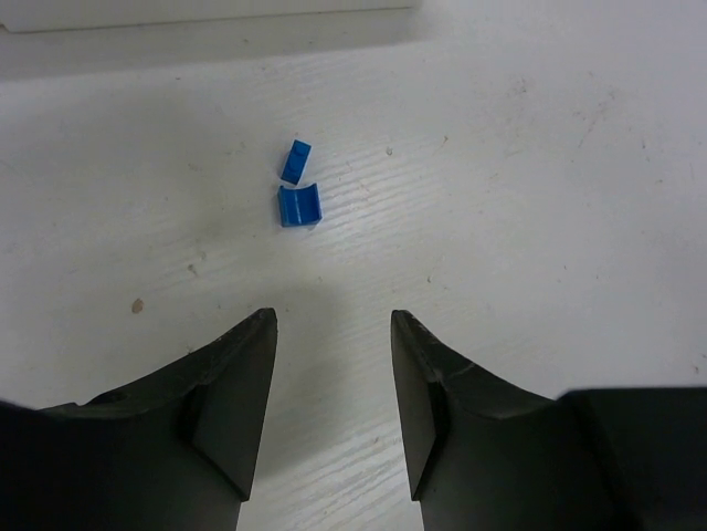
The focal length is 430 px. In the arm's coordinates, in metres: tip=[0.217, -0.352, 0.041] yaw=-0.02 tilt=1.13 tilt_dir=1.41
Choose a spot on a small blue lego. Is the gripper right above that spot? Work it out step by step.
Small blue lego: at (301, 209)
Going straight down, the gripper lands at: (318, 328)
Gap right in the picture ≈ -0.010 m
Gap up in the picture ≈ 0.049 m
Picture right, in the arm's axes = (cos(yaw), sin(yaw)) = (cos(-0.02), sin(-0.02)) = (1.000, -0.020)
Picture up, in the arm's axes = (-sin(yaw), cos(yaw)) = (0.020, 1.000)
Move = gap right · picture right + gap up · picture up = -0.010 · (1.000, -0.020) + 0.049 · (0.020, 1.000) = (-0.009, 0.049) m
Goal = tip + move = (0.217, -0.352) + (-0.009, 0.049) = (0.208, -0.303) m
Distance to move = √((-0.009)² + 0.049²) = 0.050 m
Lined up (within 0.02 m)? 0.050 ≥ 0.02, so no
